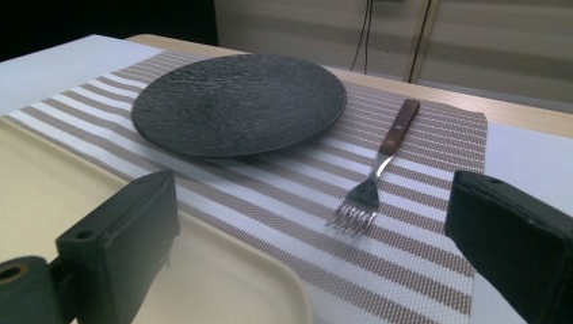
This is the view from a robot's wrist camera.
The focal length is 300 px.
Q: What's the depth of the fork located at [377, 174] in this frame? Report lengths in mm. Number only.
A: 227
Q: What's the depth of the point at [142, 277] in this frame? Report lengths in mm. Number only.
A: 71
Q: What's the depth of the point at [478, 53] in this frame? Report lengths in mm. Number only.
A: 1187
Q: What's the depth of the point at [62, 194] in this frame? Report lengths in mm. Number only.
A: 214
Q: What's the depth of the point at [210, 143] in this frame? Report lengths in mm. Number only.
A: 244
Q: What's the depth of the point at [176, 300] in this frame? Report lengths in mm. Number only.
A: 152
